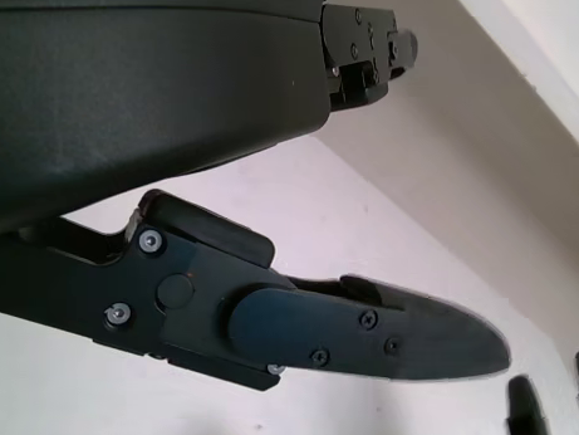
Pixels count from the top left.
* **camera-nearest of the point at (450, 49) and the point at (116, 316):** point at (116, 316)
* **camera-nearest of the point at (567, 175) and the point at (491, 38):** point at (491, 38)
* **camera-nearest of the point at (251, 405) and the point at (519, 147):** point at (251, 405)
